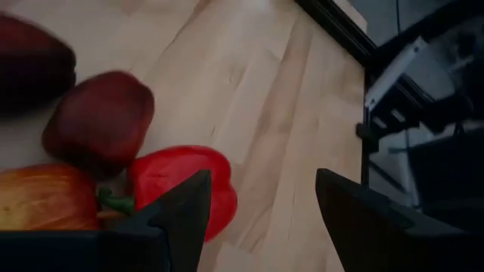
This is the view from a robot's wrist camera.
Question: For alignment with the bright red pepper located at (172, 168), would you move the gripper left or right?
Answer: left

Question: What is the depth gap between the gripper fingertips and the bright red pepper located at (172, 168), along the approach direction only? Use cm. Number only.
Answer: 4.4

